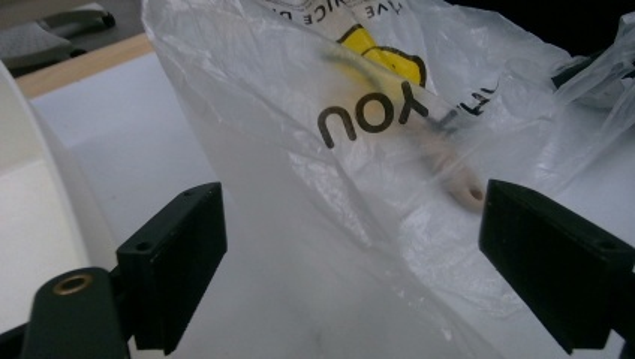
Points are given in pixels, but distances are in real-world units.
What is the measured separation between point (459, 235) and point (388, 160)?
7.5cm

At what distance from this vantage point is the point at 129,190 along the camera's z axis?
24.0 centimetres

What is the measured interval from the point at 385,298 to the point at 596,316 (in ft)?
0.432

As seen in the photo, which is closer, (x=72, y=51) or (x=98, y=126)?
(x=98, y=126)

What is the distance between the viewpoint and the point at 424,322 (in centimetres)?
17.8

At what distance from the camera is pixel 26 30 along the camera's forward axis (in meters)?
1.395

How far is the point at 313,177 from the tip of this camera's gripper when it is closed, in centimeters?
12.9

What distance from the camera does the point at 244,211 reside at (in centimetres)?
22.7

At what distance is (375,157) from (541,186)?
4.73 inches

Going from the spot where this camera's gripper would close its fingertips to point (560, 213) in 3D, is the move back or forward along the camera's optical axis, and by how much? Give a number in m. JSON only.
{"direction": "back", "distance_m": 0.038}

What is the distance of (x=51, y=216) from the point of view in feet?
0.740

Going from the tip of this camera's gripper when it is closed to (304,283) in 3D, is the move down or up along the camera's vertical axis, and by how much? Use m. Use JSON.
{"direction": "down", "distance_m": 0.055}

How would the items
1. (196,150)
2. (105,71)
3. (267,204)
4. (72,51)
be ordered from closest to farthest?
(267,204)
(196,150)
(105,71)
(72,51)

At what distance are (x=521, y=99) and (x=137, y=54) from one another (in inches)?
16.75

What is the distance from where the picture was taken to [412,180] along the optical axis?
239 millimetres

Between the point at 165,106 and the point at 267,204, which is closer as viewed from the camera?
the point at 267,204

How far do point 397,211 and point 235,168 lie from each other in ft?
0.413

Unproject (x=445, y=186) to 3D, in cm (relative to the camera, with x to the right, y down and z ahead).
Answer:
(9.3, 0.5, 23.5)

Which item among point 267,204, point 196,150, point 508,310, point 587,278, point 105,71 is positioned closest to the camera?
point 587,278

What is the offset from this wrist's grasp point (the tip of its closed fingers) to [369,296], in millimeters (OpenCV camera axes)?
(20, 60, 74)

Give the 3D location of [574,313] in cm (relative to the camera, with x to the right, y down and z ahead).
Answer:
(5.4, 2.8, 6.8)

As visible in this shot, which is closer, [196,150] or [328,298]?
[328,298]

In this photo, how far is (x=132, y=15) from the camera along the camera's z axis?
170.8cm

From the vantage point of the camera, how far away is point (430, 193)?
0.759 feet

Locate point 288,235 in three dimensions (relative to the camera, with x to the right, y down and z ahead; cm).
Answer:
(-1.9, 3.7, 21.5)

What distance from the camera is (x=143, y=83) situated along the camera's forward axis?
32.1 centimetres

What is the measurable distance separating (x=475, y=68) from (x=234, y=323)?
1.018ft
